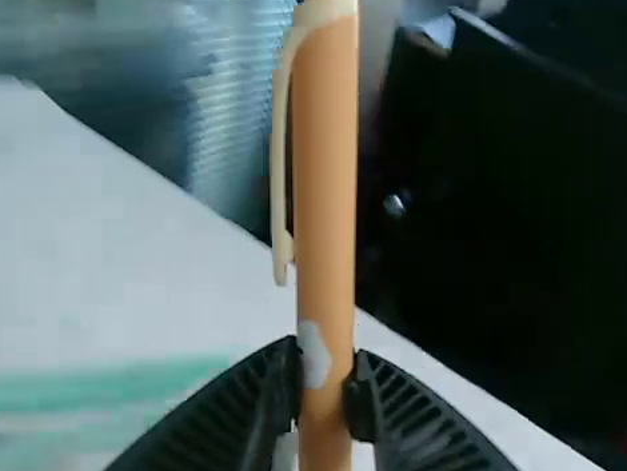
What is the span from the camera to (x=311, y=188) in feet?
0.36

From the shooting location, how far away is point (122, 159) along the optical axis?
661 mm

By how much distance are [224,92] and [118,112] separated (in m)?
0.22

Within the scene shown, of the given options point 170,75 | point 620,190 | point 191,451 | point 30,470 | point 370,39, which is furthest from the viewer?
point 370,39

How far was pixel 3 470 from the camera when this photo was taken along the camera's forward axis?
0.38 meters

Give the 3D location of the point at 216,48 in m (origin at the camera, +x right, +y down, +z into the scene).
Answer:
(-0.162, -0.314, 1.043)

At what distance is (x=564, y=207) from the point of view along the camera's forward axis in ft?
2.33

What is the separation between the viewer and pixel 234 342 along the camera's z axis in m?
0.51

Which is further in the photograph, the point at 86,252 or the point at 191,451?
the point at 86,252

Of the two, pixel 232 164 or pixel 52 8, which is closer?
pixel 52 8

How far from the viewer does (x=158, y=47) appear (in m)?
0.96

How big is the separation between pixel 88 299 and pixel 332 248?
0.43 meters

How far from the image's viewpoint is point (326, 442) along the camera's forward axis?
135mm

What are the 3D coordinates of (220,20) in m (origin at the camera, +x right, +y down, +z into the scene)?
(-0.152, -0.354, 1.025)

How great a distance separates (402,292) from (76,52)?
56.2cm

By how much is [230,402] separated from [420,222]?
0.74 metres

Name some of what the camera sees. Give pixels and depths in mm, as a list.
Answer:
- pen (320,208): 112 mm

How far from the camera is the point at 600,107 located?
0.67 meters
